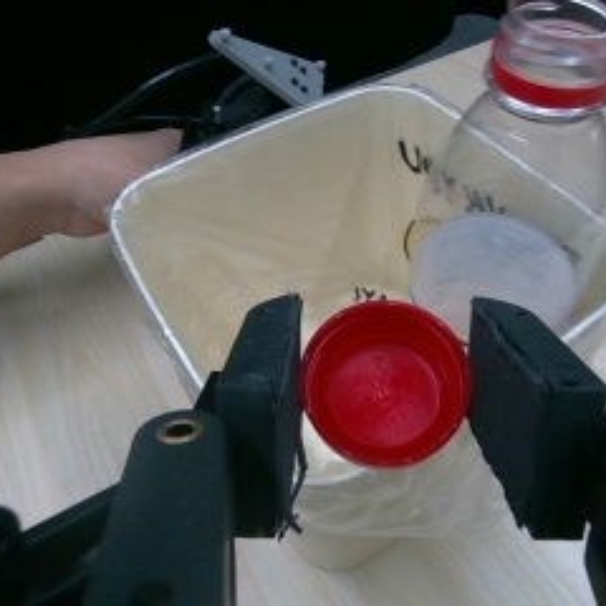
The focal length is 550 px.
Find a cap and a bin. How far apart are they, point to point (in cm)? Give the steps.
Cap: pixel (385, 382), depth: about 9.9 cm
Bin: pixel (220, 238), depth: about 27.0 cm
Gap across the image: about 8.0 cm
Depth gap = 27.0 - 9.9 = 17.1 cm
Straight-line distance = sqrt(gap across the image^2 + depth gap^2) = sqrt(8.0^2 + 17.1^2) = 18.9 cm
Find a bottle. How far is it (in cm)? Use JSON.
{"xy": [541, 140], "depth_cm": 13.7}
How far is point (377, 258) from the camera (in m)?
0.341
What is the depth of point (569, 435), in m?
0.073
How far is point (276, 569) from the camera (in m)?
0.266
